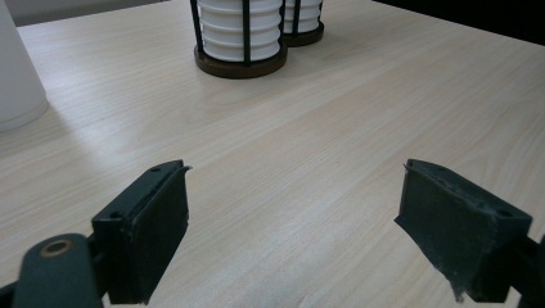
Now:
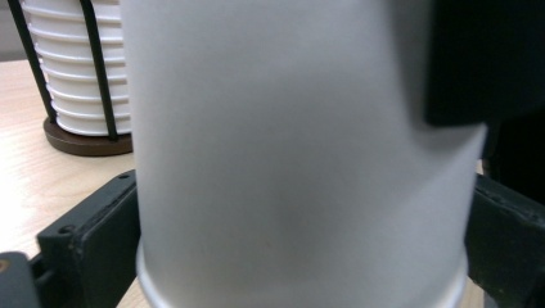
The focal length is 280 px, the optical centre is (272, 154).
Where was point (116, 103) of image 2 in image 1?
[254, 33]
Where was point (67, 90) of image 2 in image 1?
[216, 22]
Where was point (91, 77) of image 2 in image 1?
[238, 10]
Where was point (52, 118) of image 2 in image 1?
[199, 47]
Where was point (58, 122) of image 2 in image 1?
[204, 50]
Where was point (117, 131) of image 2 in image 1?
[251, 58]
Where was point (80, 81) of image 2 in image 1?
[228, 14]
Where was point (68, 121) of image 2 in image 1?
[213, 48]
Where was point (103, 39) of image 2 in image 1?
out of view
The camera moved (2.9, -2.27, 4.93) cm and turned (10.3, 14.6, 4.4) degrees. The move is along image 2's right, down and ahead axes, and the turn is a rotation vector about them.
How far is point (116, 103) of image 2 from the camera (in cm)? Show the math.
In image 1: (254, 33)
Lens distortion: small
With the camera's turn undone = (254, 33) rotated by (-10.3, -14.6, -4.4) degrees = (175, 89)
Shift in x = 175 - 116 = 59 px
Pixels from centre = 175 - 272 = -97 px
Depth = (focal length * move right - pixels from centre * move ahead) / shift = (280 * 2.9 - (-97) * 4.93) / 59 = (812 - (-478.21)) / 59 = 1290.21 / 59 = 21.9 cm
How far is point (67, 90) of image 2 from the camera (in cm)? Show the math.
In image 1: (216, 22)
Lens distortion: small
With the camera's turn undone = (216, 22) rotated by (-10.3, -14.6, -4.4) degrees = (134, 78)
Shift in x = 134 - 67 = 67 px
Pixels from centre = 134 - 272 = -138 px
Depth = (focal length * move right - pixels from centre * move ahead) / shift = (280 * 2.9 - (-138) * 4.93) / 67 = (812 - (-680.34)) / 67 = 1492.34 / 67 = 22.3 cm
